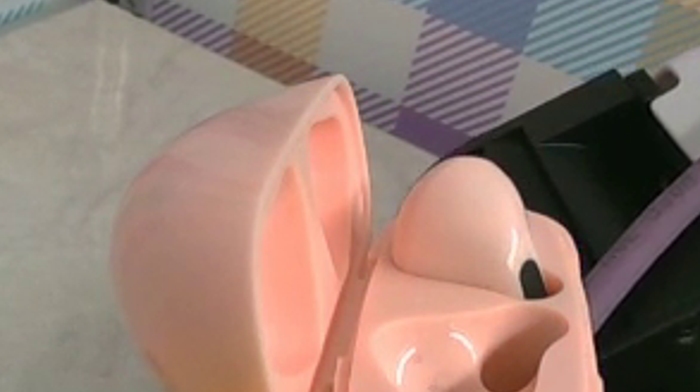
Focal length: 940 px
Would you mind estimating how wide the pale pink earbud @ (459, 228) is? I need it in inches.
0.5 in
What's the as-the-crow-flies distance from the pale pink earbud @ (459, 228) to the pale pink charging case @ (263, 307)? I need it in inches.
0.9 in
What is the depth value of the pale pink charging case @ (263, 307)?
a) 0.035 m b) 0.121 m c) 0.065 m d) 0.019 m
c
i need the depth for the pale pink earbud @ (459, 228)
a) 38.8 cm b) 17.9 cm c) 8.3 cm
c
